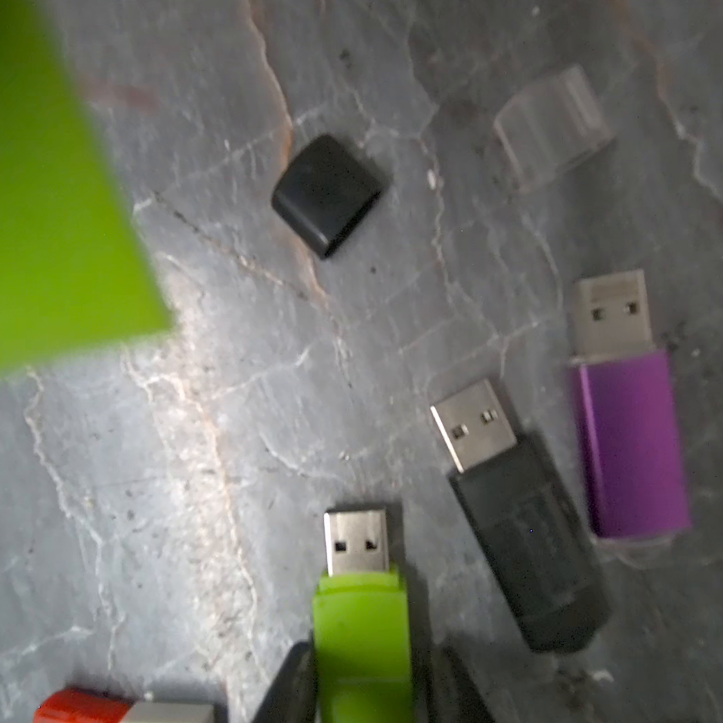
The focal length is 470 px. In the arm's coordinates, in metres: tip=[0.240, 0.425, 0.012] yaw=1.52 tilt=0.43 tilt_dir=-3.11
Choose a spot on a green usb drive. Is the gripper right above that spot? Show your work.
Green usb drive: at (362, 668)
Spot straight below the gripper: (380, 665)
Gap right in the image ≈ -0.003 m
Gap up in the image ≈ 0.004 m
Image right, in the arm's axes = (cos(yaw), sin(yaw)) = (cos(1.52), sin(1.52)) = (0.051, 0.999)
Image up, in the arm's axes = (-sin(yaw), cos(yaw)) = (-0.999, 0.051)
Move = gap right × image right + gap up × image up = -0.003 × (0.051, 0.999) + 0.004 × (-0.999, 0.051) = (-0.004, -0.003) m
New position = tip + move = (0.240, 0.425) + (-0.004, -0.003) = (0.236, 0.422) m
Length of the move = √((-0.004)² + (-0.003)²) = 0.005 m
Lined up (within 0.02 m)? 0.005 < 0.02, so yes
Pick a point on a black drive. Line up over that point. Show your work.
Black drive: at (519, 532)
Spot straight below the gripper: (380, 665)
Gap right in the image ≈ 0.026 m
Gap up in the image ≈ 0.028 m
Image right, in the arm's axes = (cos(yaw), sin(yaw)) = (cos(1.52), sin(1.52)) = (0.051, 0.999)
Image up, in the arm's axes = (-sin(yaw), cos(yaw)) = (-0.999, 0.051)
Move = gap right × image right + gap up × image up = 0.026 × (0.051, 0.999) + 0.028 × (-0.999, 0.051) = (-0.027, 0.027) m
New position = tip + move = (0.240, 0.425) + (-0.027, 0.027) = (0.213, 0.452) m
Length of the move = √((-0.027)² + 0.027²) = 0.038 m
Lined up before the move (within 0.02 m)? 0.038 ≥ 0.02, so no
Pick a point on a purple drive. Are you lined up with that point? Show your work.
Purple drive: at (631, 436)
Spot straight below the gripper: (380, 665)
Gap right in the image ≈ 0.046 m
Gap up in the image ≈ 0.045 m
Image right, in the arm's axes = (cos(yaw), sin(yaw)) = (cos(1.52), sin(1.52)) = (0.051, 0.999)
Image up, in the arm's axes = (-sin(yaw), cos(yaw)) = (-0.999, 0.051)
Move = gap right × image right + gap up × image up = 0.046 × (0.051, 0.999) + 0.045 × (-0.999, 0.051) = (-0.043, 0.048) m
New position = tip + move = (0.240, 0.425) + (-0.043, 0.048) = (0.197, 0.473) m
Length of the move = √((-0.043)² + 0.048²) = 0.064 m
Lined up (within 0.02 m)? 0.064 ≥ 0.02, so no
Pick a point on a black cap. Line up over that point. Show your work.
Black cap: at (329, 193)
Spot straight below the gripper: (380, 665)
Gap right in the image ≈ -0.009 m
Gap up in the image ≈ 0.087 m
Image right, in the arm's axes = (cos(yaw), sin(yaw)) = (cos(1.52), sin(1.52)) = (0.051, 0.999)
Image up, in the arm's axes = (-sin(yaw), cos(yaw)) = (-0.999, 0.051)
Move = gap right × image right + gap up × image up = -0.009 × (0.051, 0.999) + 0.087 × (-0.999, 0.051) = (-0.087, -0.005) m
New position = tip + move = (0.240, 0.425) + (-0.087, -0.005) = (0.153, 0.420) m
Length of the move = √((-0.087)² + (-0.005)²) = 0.087 m
Lined up before the move (within 0.02 m)? 0.087 ≥ 0.02, so no
